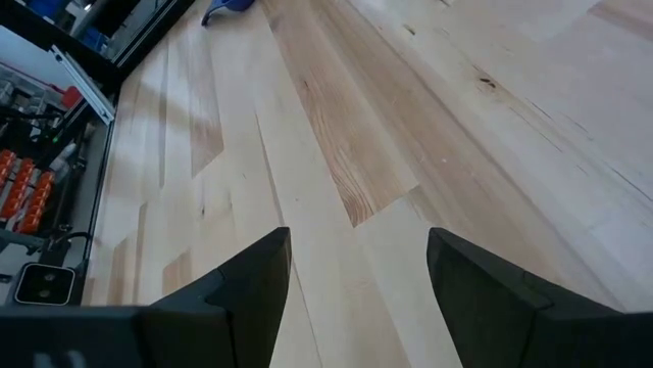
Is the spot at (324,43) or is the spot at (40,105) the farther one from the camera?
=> the spot at (40,105)
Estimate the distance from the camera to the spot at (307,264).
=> 0.197 metres
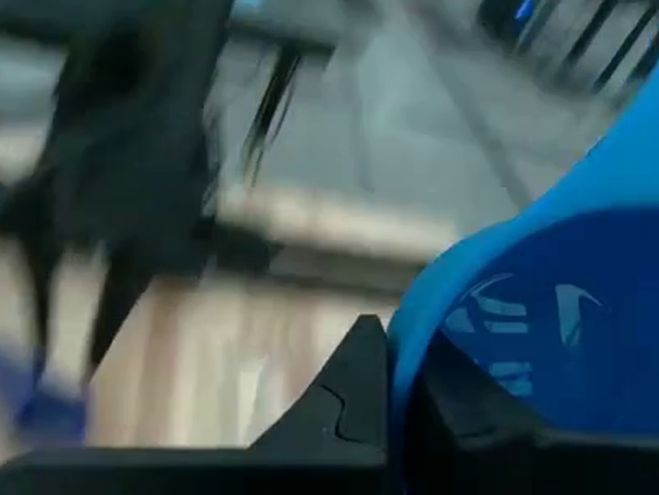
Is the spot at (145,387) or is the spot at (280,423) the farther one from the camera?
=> the spot at (145,387)
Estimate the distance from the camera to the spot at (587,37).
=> 4.942 metres
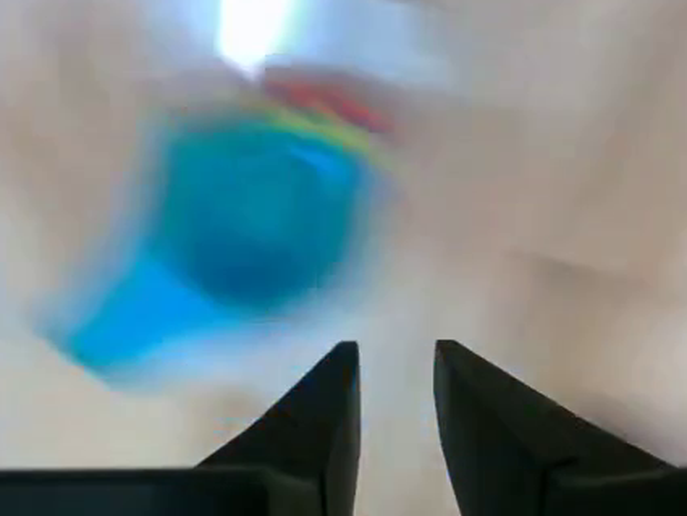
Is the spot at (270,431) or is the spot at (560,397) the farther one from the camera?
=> the spot at (560,397)
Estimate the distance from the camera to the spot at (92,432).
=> 0.294 metres
